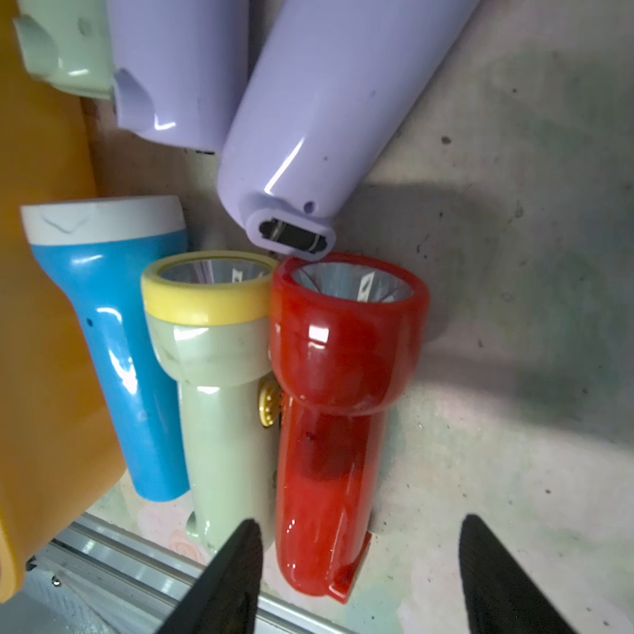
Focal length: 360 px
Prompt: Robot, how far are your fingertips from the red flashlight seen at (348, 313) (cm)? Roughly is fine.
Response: 5 centimetres

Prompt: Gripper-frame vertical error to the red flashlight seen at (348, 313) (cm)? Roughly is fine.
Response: 5 centimetres up

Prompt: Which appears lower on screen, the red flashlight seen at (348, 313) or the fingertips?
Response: the fingertips

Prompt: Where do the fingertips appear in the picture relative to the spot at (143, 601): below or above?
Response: above

